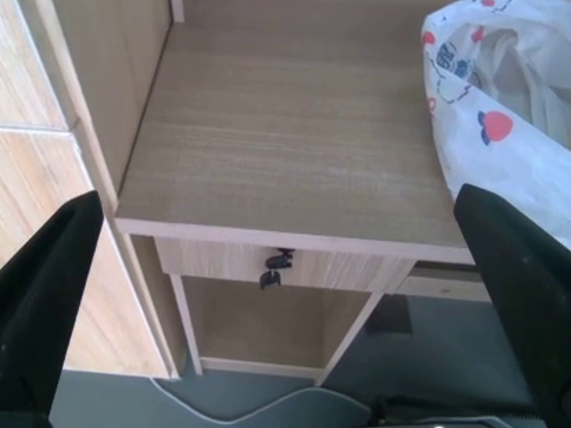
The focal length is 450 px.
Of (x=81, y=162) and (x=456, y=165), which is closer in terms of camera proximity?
(x=81, y=162)

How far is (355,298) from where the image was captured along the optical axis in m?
0.719

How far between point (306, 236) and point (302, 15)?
1.202ft

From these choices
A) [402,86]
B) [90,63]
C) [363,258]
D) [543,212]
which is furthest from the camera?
[402,86]

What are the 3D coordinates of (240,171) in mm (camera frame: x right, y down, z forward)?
(-47, -44, 479)

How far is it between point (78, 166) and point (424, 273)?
39.7cm

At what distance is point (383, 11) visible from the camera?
2.236 ft

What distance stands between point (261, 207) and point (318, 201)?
59 mm

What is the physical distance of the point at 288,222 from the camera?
0.450m

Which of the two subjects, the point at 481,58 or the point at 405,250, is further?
the point at 481,58

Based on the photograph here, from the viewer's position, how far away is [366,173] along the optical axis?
19.61 inches

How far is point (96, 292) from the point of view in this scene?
59.2 cm

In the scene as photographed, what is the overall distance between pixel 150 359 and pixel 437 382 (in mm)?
667

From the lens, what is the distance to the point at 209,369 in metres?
1.044

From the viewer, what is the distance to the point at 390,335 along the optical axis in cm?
114.8

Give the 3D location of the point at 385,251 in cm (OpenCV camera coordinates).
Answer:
(9.8, 3.8, 45.8)

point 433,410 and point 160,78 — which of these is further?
point 433,410

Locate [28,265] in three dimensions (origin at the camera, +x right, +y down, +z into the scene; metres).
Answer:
(-0.056, 0.011, 0.094)

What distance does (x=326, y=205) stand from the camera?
1.532ft

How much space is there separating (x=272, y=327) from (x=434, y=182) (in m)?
0.607

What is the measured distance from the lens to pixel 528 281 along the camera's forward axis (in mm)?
103

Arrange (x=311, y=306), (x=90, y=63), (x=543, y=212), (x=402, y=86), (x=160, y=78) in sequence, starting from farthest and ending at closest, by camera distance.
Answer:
1. (x=311, y=306)
2. (x=402, y=86)
3. (x=160, y=78)
4. (x=543, y=212)
5. (x=90, y=63)

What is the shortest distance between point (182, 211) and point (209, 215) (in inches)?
1.10
